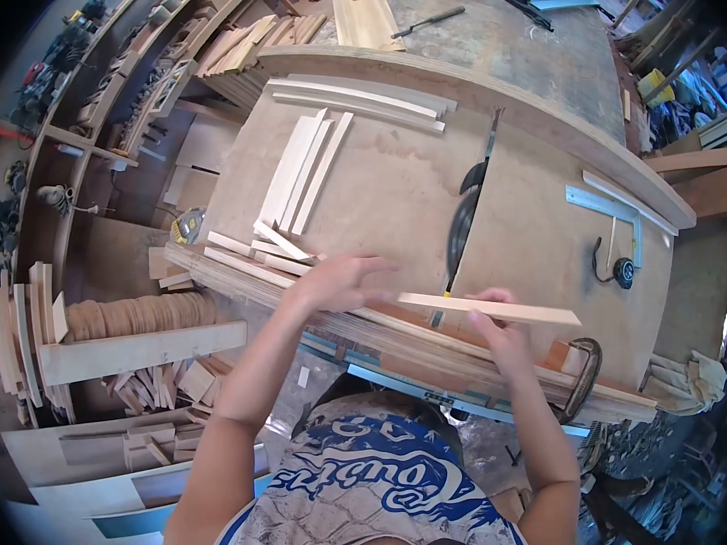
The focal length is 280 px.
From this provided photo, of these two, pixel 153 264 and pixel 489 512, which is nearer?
pixel 489 512

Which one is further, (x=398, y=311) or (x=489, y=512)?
(x=398, y=311)

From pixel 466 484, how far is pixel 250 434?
12.02 inches

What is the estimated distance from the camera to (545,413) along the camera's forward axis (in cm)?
28.5

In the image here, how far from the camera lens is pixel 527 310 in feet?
1.048

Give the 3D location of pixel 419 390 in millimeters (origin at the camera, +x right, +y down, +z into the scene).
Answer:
(118, 250, 546)

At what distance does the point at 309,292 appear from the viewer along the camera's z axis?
345mm

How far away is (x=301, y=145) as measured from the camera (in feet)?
1.798

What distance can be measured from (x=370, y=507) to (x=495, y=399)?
1.298 feet

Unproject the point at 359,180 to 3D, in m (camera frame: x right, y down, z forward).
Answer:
(-0.009, -0.185, 0.541)

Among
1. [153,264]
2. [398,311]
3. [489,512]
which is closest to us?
[489,512]

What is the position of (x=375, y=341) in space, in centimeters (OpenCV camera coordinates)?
(1.9, 10.6, 42.2)

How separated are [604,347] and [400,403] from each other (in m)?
0.519

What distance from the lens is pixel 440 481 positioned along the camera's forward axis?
280 mm

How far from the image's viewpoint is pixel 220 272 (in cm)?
47.2

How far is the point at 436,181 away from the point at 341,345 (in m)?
0.378

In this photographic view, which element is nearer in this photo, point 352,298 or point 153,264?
point 352,298

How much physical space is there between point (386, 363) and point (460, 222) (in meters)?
0.300

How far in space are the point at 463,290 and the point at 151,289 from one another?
171.5 cm

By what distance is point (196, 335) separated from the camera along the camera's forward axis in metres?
1.164

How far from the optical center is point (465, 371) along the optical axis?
398 millimetres

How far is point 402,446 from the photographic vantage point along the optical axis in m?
0.354

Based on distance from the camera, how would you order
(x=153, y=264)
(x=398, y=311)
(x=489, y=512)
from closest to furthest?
(x=489, y=512)
(x=398, y=311)
(x=153, y=264)
